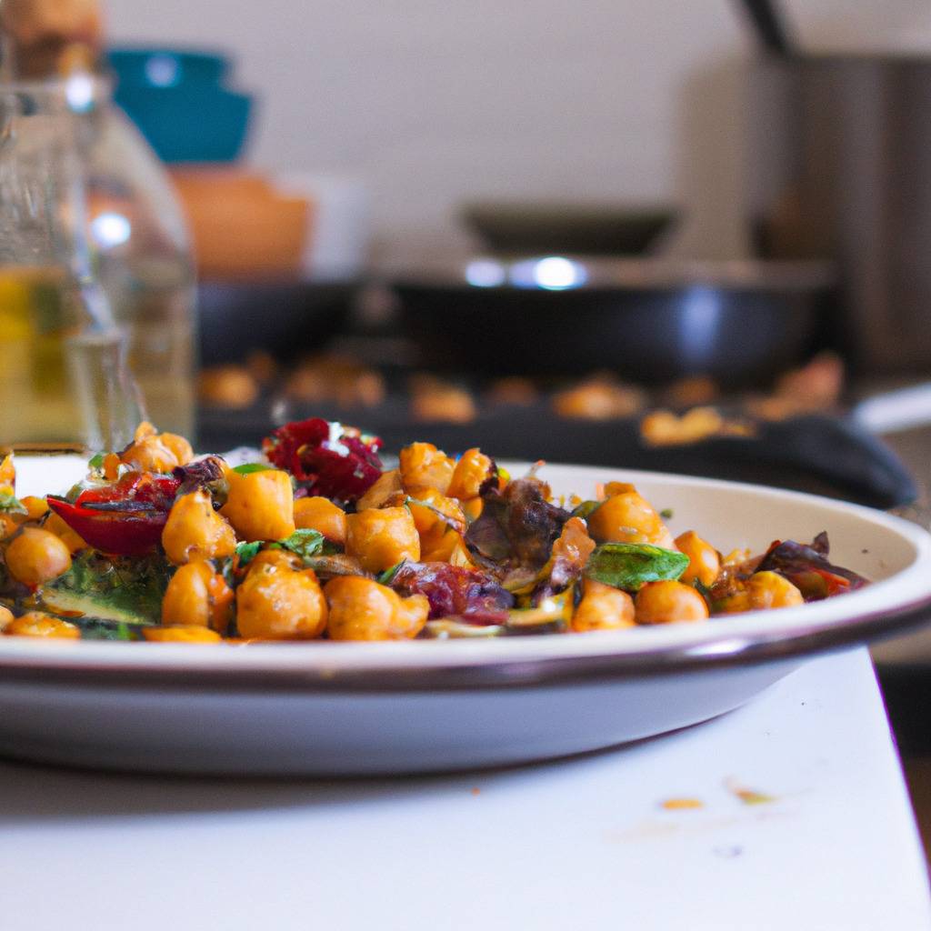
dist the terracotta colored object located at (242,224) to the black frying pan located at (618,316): 25 cm.
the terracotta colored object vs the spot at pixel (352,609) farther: The terracotta colored object.
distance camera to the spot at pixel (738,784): 53 cm.
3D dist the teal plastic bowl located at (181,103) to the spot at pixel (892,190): 47 cm.
